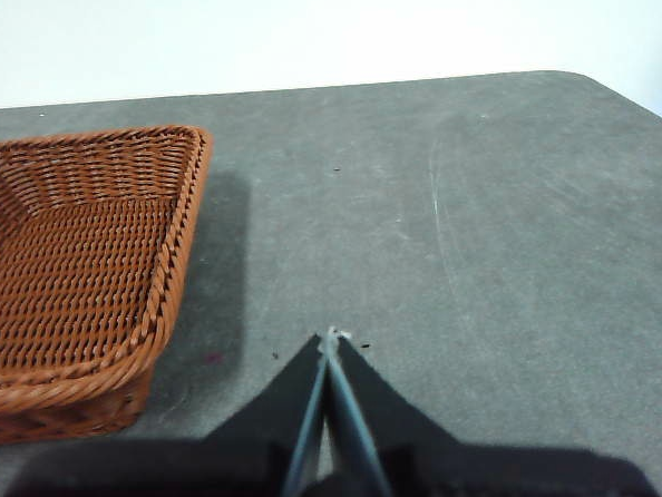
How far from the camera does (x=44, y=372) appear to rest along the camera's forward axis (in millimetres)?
179

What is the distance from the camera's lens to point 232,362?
286 mm

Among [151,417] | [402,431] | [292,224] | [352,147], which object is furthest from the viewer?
[352,147]

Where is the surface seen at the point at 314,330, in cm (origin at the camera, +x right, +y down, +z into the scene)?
(-1.0, 5.0, 30.5)

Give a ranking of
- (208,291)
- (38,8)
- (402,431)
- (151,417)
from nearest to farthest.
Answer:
(402,431), (151,417), (208,291), (38,8)

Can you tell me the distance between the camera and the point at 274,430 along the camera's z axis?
0.081m

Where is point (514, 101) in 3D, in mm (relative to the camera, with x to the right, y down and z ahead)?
(228, -182, 626)

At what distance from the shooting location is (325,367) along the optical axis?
0.108 meters

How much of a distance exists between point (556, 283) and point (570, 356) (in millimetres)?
65

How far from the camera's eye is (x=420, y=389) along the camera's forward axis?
26.6cm

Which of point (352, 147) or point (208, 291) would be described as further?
point (352, 147)

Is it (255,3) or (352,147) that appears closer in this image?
(352,147)

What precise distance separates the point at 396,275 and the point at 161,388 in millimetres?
165

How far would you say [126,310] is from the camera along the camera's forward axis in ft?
1.001

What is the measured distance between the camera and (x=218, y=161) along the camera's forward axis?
512mm

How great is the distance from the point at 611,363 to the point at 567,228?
0.449 feet

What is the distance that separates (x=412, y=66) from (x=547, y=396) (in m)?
0.549

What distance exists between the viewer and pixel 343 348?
0.387 ft

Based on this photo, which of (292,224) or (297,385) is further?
(292,224)

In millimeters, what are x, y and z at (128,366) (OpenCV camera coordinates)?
(-72, 42, 181)

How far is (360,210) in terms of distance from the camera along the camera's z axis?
0.421 meters

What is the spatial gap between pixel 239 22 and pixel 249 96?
0.297ft

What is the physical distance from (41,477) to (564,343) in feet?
0.950
